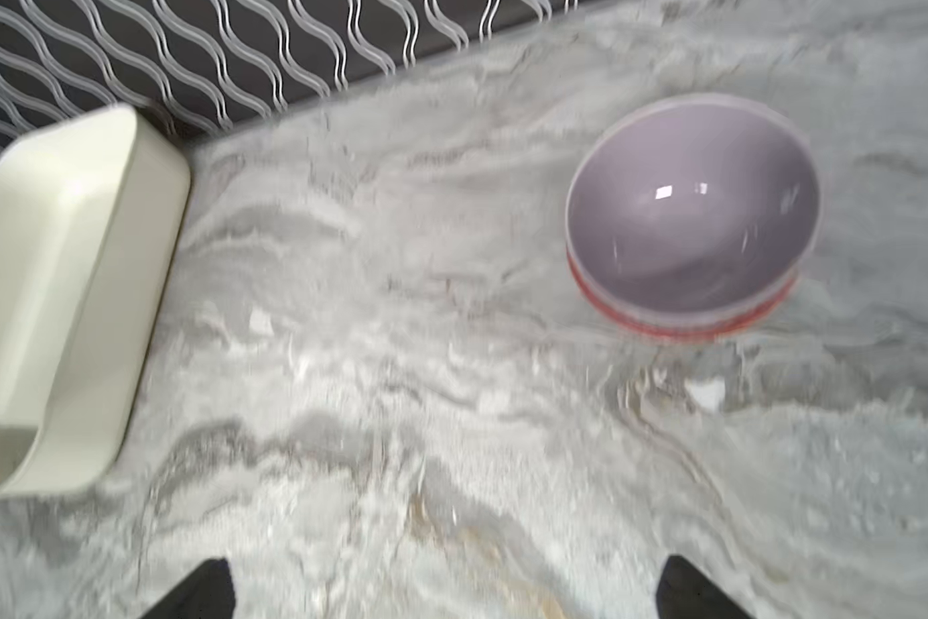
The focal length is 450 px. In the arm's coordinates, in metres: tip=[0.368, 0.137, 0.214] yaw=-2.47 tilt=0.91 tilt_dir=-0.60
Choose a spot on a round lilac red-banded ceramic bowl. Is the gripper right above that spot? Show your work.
Round lilac red-banded ceramic bowl: pixel (692, 205)
Spot straight below the gripper: (562, 543)
Error right in the image ≈ 0.101 m
Error up in the image ≈ 0.177 m
Image right, in the arm's axes = (cos(yaw), sin(yaw)) = (cos(-2.47), sin(-2.47)) = (-0.783, -0.622)
Image up, in the arm's axes = (-sin(yaw), cos(yaw)) = (0.622, -0.783)
Move = error right × image right + error up × image up = 0.101 × (-0.783, -0.622) + 0.177 × (0.622, -0.783) = (0.031, -0.201) m
New position = tip + move = (0.368, 0.137) + (0.031, -0.201) = (0.399, -0.064) m
Distance to move = √(0.031² + (-0.201)²) = 0.203 m
Lined up (within 0.02 m)? 0.203 ≥ 0.02, so no
